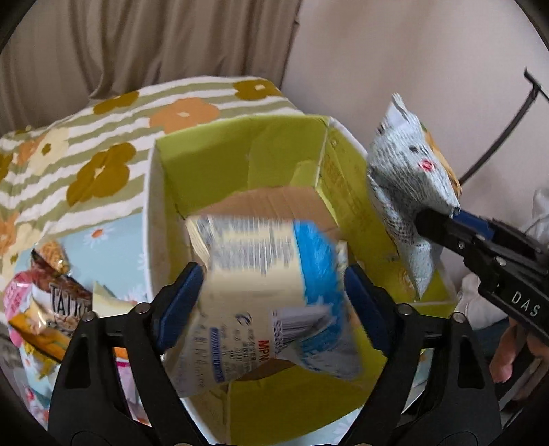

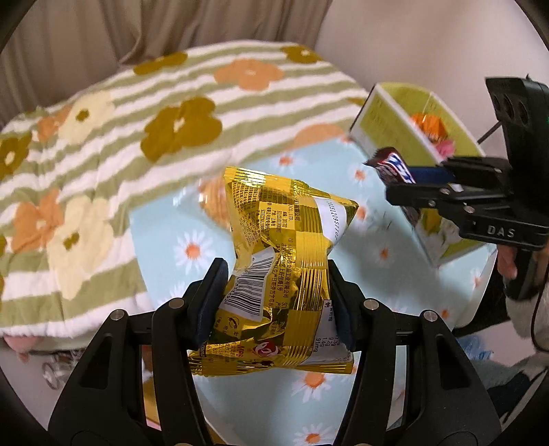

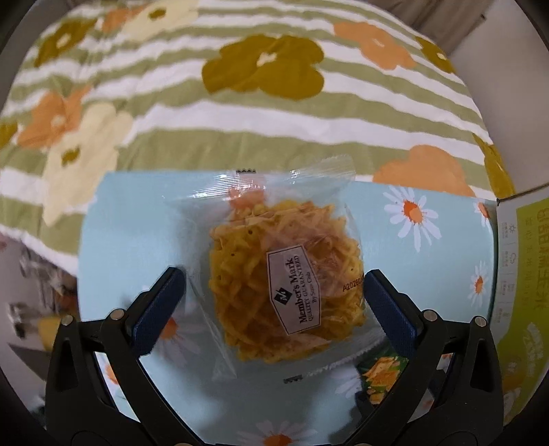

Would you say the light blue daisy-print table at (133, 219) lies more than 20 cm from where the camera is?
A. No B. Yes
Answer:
A
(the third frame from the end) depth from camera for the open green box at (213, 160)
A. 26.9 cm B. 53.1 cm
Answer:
A
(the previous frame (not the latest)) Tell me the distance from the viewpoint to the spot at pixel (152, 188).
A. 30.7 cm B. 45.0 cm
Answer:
B
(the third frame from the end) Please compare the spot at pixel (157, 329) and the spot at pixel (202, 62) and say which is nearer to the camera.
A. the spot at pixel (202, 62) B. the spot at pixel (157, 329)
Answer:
B
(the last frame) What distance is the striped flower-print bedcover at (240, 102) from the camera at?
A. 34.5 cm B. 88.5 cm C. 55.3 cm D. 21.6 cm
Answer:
A
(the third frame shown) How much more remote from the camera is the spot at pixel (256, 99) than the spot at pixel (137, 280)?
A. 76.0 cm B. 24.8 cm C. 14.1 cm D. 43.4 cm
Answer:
B
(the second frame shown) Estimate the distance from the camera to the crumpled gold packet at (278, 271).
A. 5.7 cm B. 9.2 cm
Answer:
B
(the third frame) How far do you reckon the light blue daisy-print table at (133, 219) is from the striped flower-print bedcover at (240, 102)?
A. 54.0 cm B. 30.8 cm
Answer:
B
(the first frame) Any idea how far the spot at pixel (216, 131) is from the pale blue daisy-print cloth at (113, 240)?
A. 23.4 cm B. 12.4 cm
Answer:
A
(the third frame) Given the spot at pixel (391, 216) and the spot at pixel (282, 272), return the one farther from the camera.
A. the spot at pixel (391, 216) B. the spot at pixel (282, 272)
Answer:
A
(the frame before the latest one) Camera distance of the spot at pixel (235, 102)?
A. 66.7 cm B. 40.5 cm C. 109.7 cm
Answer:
A
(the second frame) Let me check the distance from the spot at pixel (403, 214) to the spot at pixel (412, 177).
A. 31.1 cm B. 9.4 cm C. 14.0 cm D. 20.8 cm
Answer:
D
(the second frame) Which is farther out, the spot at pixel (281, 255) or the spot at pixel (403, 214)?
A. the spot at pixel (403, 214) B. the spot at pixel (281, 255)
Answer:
A
